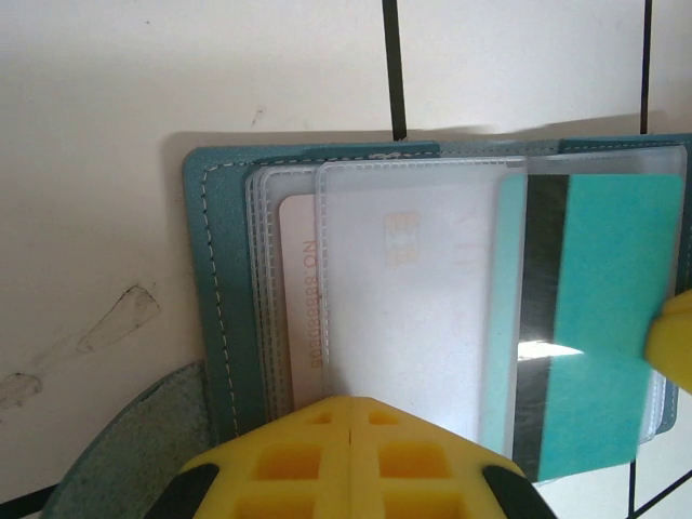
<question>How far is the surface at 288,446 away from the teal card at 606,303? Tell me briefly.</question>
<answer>It's about 9.3 cm.</answer>
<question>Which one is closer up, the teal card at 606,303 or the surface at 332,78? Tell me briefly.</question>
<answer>The surface at 332,78, it seems.</answer>
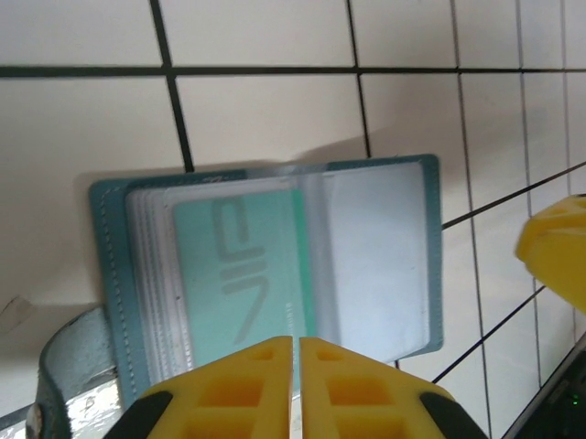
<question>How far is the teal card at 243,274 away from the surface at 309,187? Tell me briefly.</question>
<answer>It's about 4.8 cm.</answer>
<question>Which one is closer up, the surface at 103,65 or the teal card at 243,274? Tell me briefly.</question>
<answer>The surface at 103,65, it seems.</answer>
